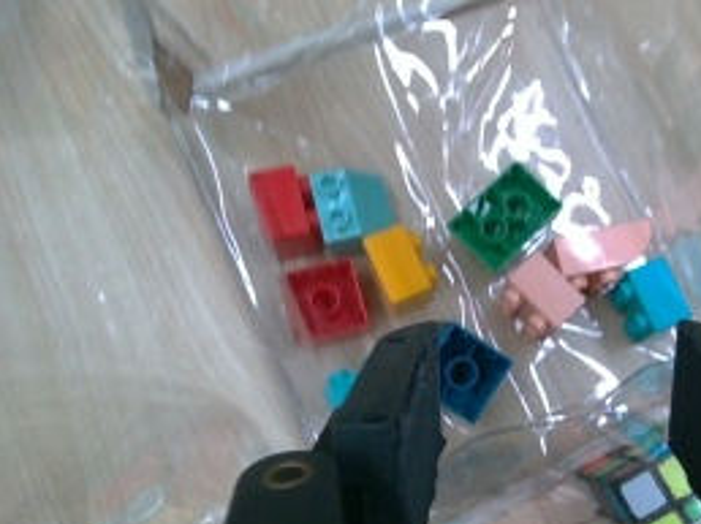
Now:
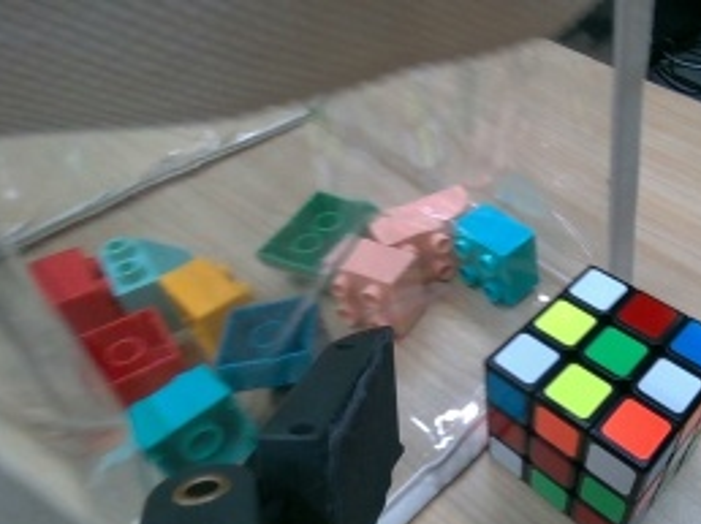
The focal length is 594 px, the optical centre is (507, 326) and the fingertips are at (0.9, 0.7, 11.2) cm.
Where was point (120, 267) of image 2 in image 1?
[331, 213]
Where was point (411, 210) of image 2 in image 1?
[597, 239]
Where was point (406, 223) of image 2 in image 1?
[587, 255]
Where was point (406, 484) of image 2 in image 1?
[514, 484]
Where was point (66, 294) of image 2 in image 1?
[282, 228]
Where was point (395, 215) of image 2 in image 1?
[580, 240]
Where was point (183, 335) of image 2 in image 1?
[378, 313]
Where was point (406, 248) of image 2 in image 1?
[578, 283]
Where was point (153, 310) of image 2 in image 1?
[352, 263]
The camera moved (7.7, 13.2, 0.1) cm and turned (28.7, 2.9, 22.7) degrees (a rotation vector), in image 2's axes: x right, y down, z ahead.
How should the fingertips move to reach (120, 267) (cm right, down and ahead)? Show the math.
In image 1: (331, 213)
Lens distortion: small
Corrected for the turn = (331, 213) rotated by (-28.7, -2.9, -22.7) degrees = (315, 603)
Shift in y = 603 - 267 = 336 px
Pixels from centre = 603 - 326 = 277 px
Depth = (focal length * move down - pixels from centre * move ahead) / shift = (594 * 13.2 - 277 * 0.1) / 336 = (7840.8 - 27.7) / 336 = 7813.1 / 336 = 23.3 cm
Right of the camera: about -15.4 cm
Down from the camera: about -2.3 cm
From the fingertips = (right, down, depth) - fingertips = (-15.4, -2.3, 23.3) - (0.9, 0.7, 11.2) = (-16.3, -3.0, 12.1) cm
Is that point where the fingertips would close? no
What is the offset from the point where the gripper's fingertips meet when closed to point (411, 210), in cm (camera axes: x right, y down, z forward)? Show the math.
In image 1: (597, 239)
Lens distortion: small
Corrected for the turn = (597, 239) rotated by (-28.7, -2.9, -22.7) degrees = (588, 514)
Shift in y = 514 - 210 = 304 px
Pixels from centre = 514 - 326 = 188 px
Depth = (focal length * move down - pixels from centre * move ahead) / shift = (594 * 13.2 - 188 * 0.1) / 304 = (7840.8 - 18.8) / 304 = 7822 / 304 = 25.7 cm
Right of the camera = (x - centre x) * depth / focal length = (411 - 507) * 25.7 / 594 = -4.2 cm
Down from the camera = (y - centre y) * depth / focal length = (210 - 326) * 25.7 / 594 = -5.0 cm
From the fingertips = (right, down, depth) - fingertips = (-4.2, -5.0, 25.7) - (0.9, 0.7, 11.2) = (-5.1, -5.7, 14.5) cm
Is that point where the fingertips would close? no
